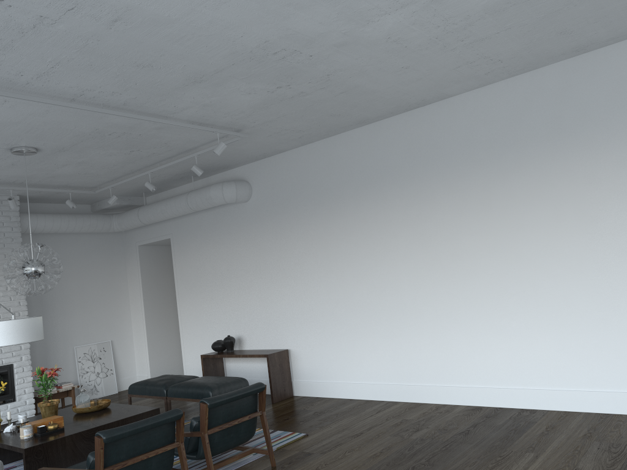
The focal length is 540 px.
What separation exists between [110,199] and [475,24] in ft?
18.5

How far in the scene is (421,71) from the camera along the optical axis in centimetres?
486

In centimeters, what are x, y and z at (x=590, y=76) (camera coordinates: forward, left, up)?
(488, -249, 142)

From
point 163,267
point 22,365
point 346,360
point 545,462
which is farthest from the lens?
point 163,267

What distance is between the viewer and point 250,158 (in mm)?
7366

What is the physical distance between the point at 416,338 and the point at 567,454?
2219mm

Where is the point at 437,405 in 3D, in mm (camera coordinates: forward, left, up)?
(5808, -1326, -1824)

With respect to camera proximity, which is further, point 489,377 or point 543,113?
point 489,377

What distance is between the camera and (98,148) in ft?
19.8

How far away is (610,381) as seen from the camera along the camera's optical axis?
4.82 metres

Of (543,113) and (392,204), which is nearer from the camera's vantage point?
(543,113)

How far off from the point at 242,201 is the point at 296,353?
2.23 metres

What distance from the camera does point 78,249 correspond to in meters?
9.05

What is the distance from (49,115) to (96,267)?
4.89 meters

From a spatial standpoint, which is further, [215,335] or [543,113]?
[215,335]

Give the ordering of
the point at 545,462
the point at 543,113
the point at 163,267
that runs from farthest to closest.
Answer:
the point at 163,267
the point at 543,113
the point at 545,462

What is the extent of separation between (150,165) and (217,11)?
4.04m

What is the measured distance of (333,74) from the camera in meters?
4.69

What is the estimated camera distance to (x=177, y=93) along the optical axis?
4676 millimetres

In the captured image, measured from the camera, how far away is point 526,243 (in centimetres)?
526

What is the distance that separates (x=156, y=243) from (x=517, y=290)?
248 inches

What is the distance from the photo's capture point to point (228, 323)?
8.01 m

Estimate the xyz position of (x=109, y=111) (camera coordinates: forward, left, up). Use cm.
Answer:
(473, 178, 107)
